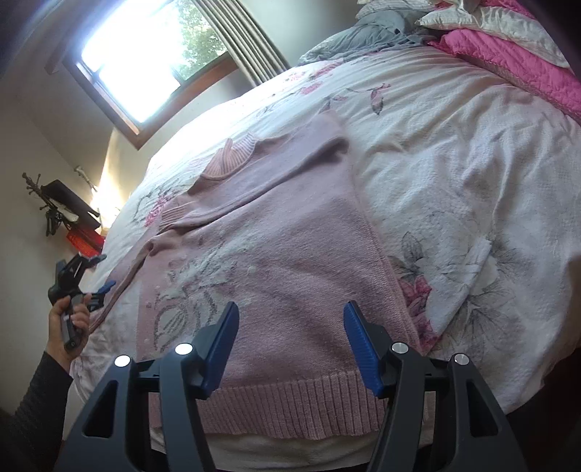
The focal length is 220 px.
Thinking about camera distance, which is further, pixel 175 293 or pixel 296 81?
pixel 296 81

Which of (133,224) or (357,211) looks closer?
(357,211)

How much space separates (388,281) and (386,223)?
6.7cm

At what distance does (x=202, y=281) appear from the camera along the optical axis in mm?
325

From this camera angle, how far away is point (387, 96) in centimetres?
34.6

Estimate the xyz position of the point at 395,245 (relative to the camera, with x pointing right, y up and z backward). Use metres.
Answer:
(0.106, 0.002, -0.209)

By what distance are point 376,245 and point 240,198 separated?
274mm

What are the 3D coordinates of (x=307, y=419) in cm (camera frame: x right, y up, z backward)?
(1.7, -17.7, -17.9)

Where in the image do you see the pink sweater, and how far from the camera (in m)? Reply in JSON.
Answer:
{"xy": [283, 261], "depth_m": 0.263}

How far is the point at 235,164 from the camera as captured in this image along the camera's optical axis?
49.5 centimetres

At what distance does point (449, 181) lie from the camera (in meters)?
0.206

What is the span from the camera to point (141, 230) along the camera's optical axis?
53.8 cm

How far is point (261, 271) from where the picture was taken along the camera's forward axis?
0.900 ft

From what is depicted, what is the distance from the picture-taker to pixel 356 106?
1.228 feet

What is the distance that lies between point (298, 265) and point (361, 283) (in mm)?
77

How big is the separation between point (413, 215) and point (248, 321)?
0.221m

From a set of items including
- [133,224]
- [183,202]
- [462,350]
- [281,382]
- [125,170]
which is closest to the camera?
[462,350]

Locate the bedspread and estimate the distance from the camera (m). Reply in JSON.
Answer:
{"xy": [472, 182], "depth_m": 0.190}

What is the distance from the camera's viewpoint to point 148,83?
1.427 metres

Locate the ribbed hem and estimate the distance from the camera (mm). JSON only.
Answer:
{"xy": [291, 403], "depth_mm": 193}
